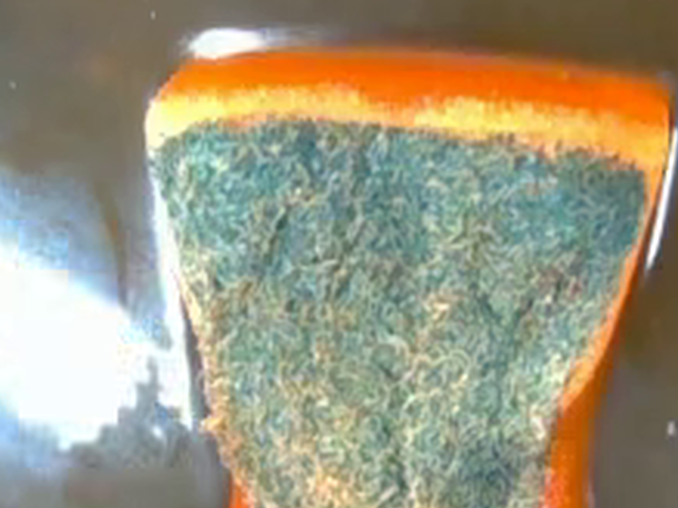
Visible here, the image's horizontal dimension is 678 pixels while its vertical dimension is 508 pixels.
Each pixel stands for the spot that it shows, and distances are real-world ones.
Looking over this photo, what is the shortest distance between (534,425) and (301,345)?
26mm

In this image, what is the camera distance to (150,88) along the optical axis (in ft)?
0.413

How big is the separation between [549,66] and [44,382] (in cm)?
8.0

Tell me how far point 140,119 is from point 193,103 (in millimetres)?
24

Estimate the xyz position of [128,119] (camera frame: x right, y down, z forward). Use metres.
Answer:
(-0.026, -0.017, 0.128)

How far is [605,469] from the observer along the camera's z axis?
0.431ft

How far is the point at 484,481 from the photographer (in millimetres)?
110

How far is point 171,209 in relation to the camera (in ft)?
0.354

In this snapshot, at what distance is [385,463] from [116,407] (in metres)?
0.047

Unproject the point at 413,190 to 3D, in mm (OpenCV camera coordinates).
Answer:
(8, -6, 102)

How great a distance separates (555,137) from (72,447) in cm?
8.4

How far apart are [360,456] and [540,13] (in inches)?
2.14

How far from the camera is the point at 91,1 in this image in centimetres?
12.4

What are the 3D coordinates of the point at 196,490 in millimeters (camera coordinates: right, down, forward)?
(-20, 34, 143)

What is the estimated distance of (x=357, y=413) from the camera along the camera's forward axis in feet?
0.361

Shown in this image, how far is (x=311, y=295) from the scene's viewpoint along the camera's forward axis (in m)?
0.107

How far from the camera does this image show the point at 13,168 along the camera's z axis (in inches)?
5.23

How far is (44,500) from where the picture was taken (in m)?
0.148
